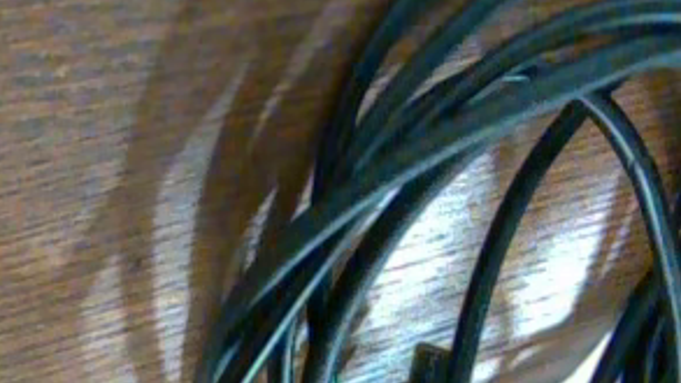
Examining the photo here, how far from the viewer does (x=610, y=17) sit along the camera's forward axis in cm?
10.2

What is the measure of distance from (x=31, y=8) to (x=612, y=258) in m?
0.108

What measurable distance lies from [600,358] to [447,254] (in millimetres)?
43

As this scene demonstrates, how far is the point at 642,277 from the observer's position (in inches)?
5.80

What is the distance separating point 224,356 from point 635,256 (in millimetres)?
83

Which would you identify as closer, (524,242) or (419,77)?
(419,77)

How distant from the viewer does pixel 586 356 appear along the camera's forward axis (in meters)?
0.151

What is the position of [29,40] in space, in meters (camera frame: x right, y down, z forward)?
(-0.034, -0.017, 0.079)

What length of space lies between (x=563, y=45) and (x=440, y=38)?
16 mm

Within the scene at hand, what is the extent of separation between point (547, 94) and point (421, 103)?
0.015 meters

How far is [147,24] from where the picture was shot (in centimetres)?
8.5

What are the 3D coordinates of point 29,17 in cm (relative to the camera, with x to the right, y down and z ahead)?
(-3.3, -1.9, 7.8)

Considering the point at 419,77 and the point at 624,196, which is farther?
the point at 624,196

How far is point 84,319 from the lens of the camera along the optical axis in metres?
0.094

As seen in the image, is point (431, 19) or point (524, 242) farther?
point (524, 242)

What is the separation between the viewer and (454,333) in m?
0.130

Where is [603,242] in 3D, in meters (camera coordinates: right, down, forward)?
(0.044, 0.009, 0.140)

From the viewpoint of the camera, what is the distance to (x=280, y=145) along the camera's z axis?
0.100 meters

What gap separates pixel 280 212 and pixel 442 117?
0.024 meters

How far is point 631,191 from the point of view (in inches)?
5.45

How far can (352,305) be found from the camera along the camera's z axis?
10.4cm
